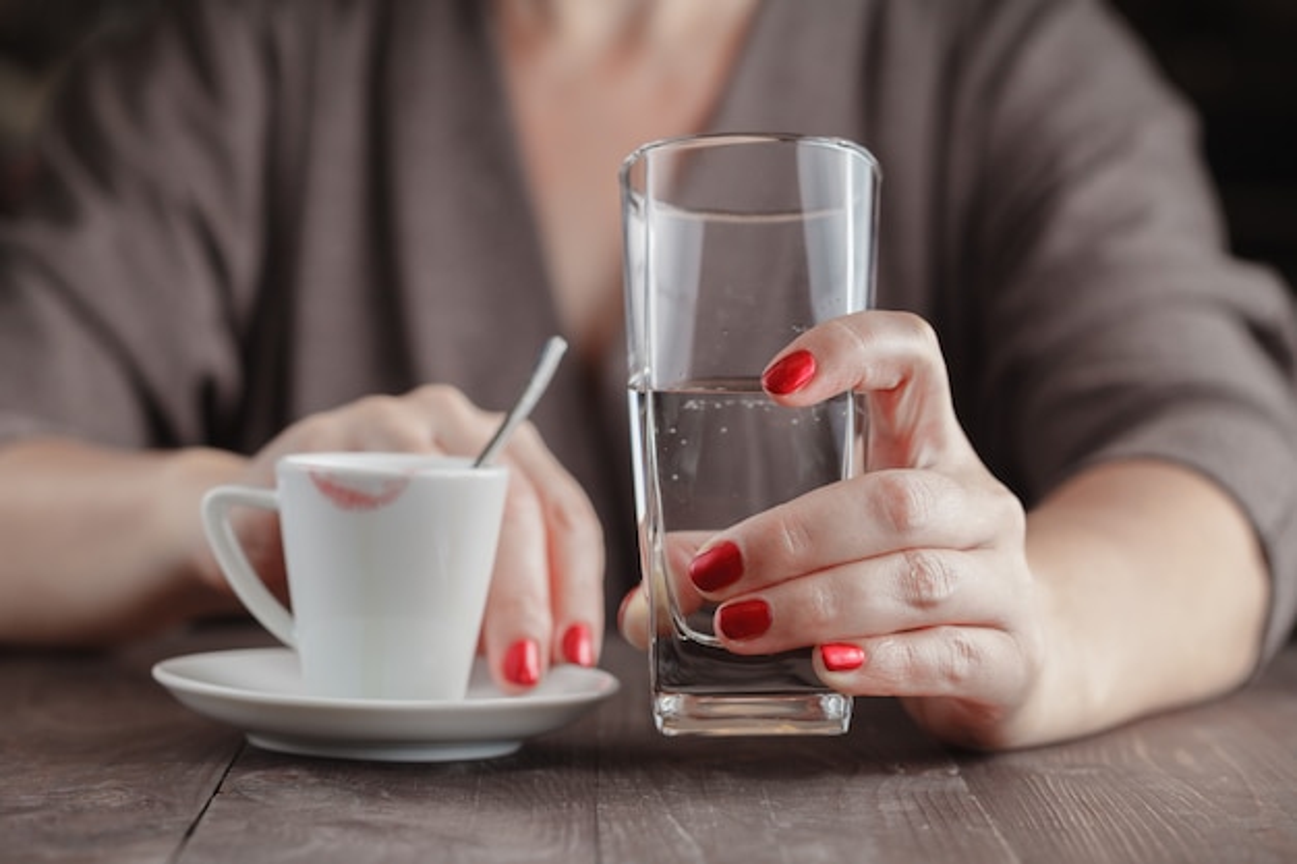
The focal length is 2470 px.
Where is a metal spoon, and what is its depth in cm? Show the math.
Position in the image: (527, 396)
Edge pixels: (479, 467), (562, 338)
Size in pixels = sqrt((562 - 479)^2 + (467 - 338)^2) = 153 px
Real size: about 4.0 cm
Depth = focal length * real size / size in pixels = 2470 * 4.0 / 153 = 64.6 cm
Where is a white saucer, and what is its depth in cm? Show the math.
Position in the image: (373, 724)
Edge pixels: (154, 674), (610, 695)
Size in pixels = sqrt((610 - 154)^2 + (695 - 674)^2) = 456 px
Real size: about 11.5 cm
Depth = focal length * real size / size in pixels = 2470 * 11.5 / 456 = 62.3 cm
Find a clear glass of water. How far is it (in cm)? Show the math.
Position in the image: (709, 396)
Edge pixels: (717, 732), (746, 135)
Size in pixels = sqrt((746 - 717)^2 + (732 - 135)^2) = 598 px
Real size: about 14.8 cm
Depth = focal length * real size / size in pixels = 2470 * 14.8 / 598 = 61.1 cm
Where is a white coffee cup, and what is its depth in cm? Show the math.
Position in the image: (373, 568)
Edge pixels: (204, 498), (483, 612)
Size in pixels = sqrt((483 - 204)^2 + (612 - 498)^2) = 301 px
Real size: about 7.9 cm
Depth = focal length * real size / size in pixels = 2470 * 7.9 / 301 = 64.8 cm
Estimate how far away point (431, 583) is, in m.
0.646
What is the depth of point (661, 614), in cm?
62.2
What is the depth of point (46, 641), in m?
0.854
